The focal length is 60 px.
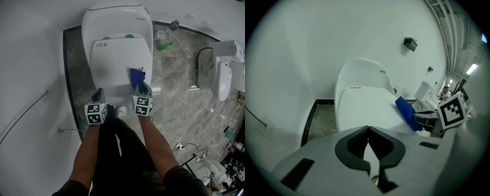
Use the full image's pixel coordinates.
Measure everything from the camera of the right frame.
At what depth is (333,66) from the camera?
50.3 cm

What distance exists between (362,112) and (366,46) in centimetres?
64.0

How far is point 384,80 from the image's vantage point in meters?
0.443

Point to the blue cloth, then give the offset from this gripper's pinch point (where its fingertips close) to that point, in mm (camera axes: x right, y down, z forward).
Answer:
(408, 112), offset (155, 3, 88)

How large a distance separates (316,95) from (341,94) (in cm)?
62.6

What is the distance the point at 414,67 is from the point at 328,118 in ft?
4.991

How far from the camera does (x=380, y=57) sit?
584 millimetres

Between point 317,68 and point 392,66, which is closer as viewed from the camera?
point 317,68

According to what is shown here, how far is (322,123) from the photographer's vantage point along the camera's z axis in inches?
19.44

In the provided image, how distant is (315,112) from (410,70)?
1564 millimetres

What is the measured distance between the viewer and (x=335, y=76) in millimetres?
569

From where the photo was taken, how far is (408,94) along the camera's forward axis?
1.228 m

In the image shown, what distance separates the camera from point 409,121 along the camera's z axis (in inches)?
7.85

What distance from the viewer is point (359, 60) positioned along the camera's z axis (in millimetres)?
326

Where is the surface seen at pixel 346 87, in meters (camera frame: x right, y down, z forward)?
(-0.120, -0.062, 0.315)

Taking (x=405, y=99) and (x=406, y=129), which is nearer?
(x=406, y=129)

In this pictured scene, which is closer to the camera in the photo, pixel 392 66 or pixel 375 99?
pixel 375 99

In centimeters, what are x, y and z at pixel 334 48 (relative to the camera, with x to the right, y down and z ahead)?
(-30.6, -47.1, 40.0)
